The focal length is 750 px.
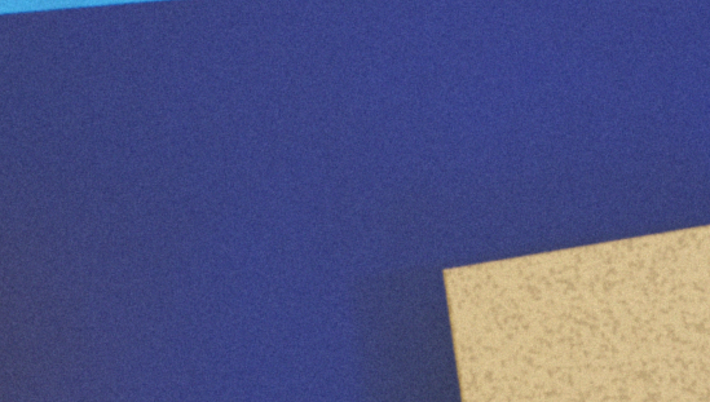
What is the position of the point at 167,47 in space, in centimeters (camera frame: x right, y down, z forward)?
(-6.8, -5.6, 27.8)

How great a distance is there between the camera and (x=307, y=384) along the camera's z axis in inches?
8.95

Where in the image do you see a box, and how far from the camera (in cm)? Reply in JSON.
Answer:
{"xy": [678, 375], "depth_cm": 17.4}

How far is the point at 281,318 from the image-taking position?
236 millimetres

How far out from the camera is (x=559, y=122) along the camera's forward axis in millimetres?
230

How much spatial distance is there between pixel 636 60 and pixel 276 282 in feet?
0.438

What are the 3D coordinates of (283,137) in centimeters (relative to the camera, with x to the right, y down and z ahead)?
(-2.4, -2.1, 25.4)

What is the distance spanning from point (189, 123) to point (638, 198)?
5.98 inches

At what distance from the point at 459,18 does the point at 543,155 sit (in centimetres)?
5.7

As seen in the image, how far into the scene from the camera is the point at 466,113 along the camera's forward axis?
24.0 centimetres

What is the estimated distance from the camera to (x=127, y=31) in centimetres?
28.5

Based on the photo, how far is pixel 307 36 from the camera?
0.264 metres

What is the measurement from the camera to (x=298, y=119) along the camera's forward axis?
25.5 centimetres

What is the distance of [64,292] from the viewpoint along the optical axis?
259 millimetres
